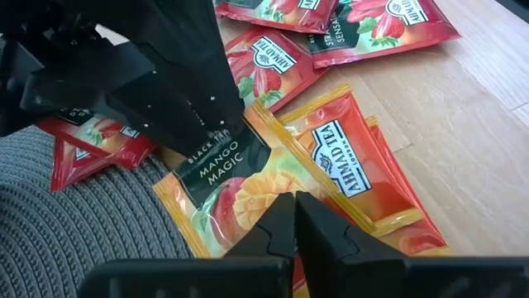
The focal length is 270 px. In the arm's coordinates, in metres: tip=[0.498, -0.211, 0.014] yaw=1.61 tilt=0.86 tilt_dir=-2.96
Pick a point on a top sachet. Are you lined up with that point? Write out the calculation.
Top sachet: pixel (240, 179)
Spot straight below the gripper: (294, 208)
Error right in the picture ≈ -0.023 m
Error up in the picture ≈ 0.012 m
Picture right, in the arm's axes = (cos(yaw), sin(yaw)) = (cos(1.61), sin(1.61)) = (-0.039, 0.999)
Picture up, in the arm's axes = (-sin(yaw), cos(yaw)) = (-0.999, -0.039)
Move = error right × picture right + error up × picture up = -0.023 × (-0.039, 0.999) + 0.012 × (-0.999, -0.039) = (-0.011, -0.023) m
New position = tip + move = (0.498, -0.211) + (-0.011, -0.023) = (0.487, -0.234) m
Distance to move = √((-0.011)² + (-0.023)²) = 0.025 m
Lined up (within 0.02 m)? 0.025 ≥ 0.02, so no
